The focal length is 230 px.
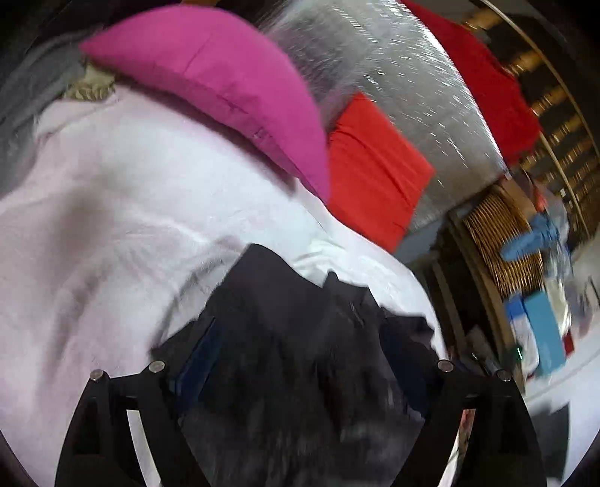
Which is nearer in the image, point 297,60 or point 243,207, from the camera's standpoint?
point 243,207

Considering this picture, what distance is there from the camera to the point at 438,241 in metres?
0.993

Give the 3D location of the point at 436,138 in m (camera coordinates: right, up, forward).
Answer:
(0.478, 0.415, 0.621)

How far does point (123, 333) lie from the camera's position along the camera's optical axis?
0.486ft

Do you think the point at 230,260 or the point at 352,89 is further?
the point at 352,89

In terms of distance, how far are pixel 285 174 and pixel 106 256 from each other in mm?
268

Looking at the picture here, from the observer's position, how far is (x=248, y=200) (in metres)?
0.299

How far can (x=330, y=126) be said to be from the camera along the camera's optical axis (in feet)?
2.018

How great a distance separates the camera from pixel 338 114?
60.8 cm

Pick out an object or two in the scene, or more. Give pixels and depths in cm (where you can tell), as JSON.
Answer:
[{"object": "white bed cover", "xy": [113, 243], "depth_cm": 18.1}, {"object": "silver foil panel", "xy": [393, 75], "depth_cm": 48.5}, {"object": "wicker basket", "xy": [506, 239]}, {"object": "red cushion", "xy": [371, 168], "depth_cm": 60.2}, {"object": "magenta pillow", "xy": [225, 85], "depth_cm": 19.1}, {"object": "dark grey-black garment", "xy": [300, 336]}]

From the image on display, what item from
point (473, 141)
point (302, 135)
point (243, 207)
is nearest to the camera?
point (302, 135)

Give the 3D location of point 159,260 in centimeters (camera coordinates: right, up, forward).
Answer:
(-14.9, -0.4, 21.5)

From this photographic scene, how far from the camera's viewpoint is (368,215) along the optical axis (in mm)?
617

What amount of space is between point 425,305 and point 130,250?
781 millimetres

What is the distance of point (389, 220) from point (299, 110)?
50.1 cm

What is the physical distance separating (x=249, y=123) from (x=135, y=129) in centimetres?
14.9

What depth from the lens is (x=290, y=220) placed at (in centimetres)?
34.0

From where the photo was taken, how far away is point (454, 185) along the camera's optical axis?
732 millimetres
